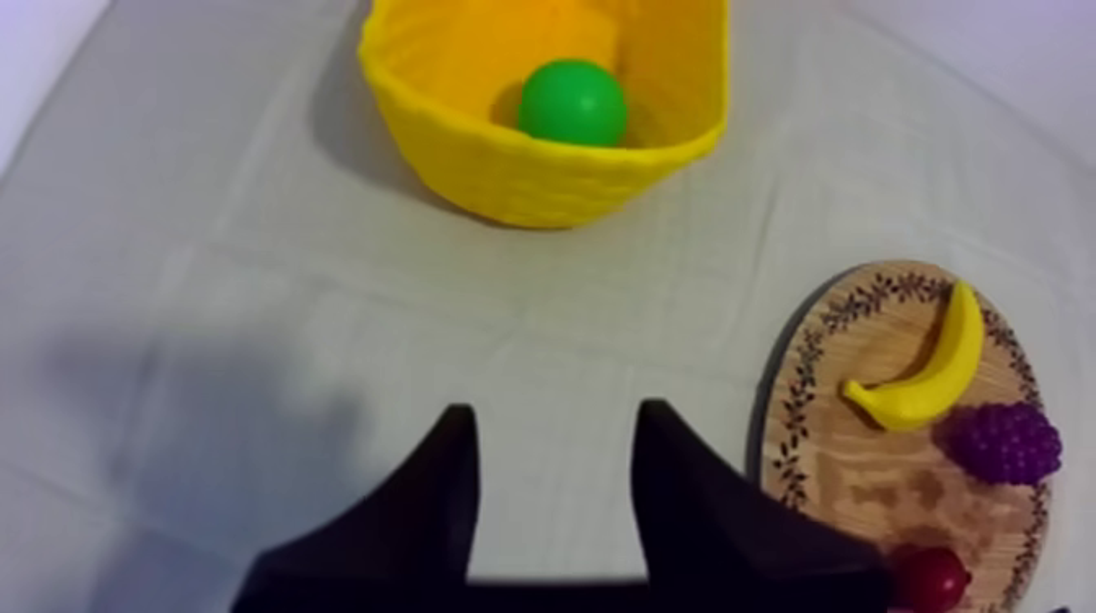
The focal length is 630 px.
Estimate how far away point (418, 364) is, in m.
0.358
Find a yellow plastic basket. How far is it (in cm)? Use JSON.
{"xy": [539, 178], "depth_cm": 30.7}
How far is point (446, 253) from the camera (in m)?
0.382
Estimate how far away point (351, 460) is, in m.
0.333
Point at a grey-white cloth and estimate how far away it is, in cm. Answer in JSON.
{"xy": [245, 294], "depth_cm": 34.9}
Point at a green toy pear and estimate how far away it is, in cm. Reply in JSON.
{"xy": [571, 101], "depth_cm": 35.2}
